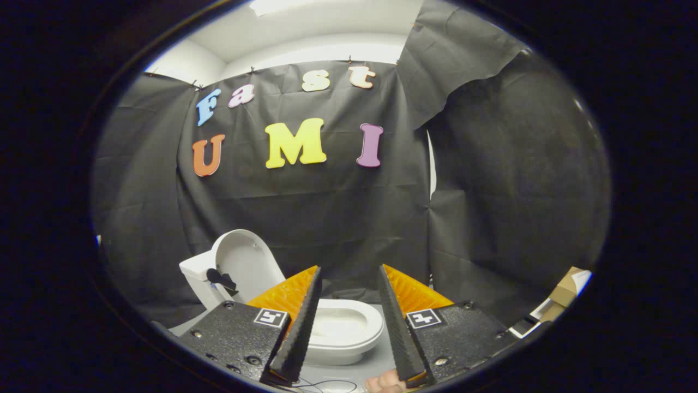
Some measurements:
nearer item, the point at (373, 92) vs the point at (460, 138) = the point at (460, 138)
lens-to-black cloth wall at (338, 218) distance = 111.8 cm
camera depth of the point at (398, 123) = 100.7 cm
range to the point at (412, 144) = 97.9 cm
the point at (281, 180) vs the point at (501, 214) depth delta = 53.7 cm
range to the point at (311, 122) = 96.5 cm
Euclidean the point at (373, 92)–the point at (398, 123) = 32.7 cm
